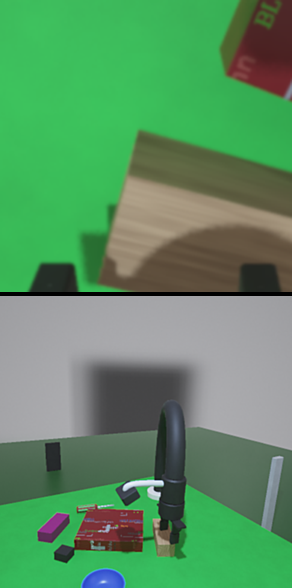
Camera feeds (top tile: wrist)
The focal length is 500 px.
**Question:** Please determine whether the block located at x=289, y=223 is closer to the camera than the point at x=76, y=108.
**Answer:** yes

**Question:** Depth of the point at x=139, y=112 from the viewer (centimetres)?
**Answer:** around 17.4 centimetres

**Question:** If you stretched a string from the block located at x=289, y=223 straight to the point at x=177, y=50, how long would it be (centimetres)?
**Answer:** around 6.6 centimetres

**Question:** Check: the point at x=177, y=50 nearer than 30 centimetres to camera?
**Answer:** yes

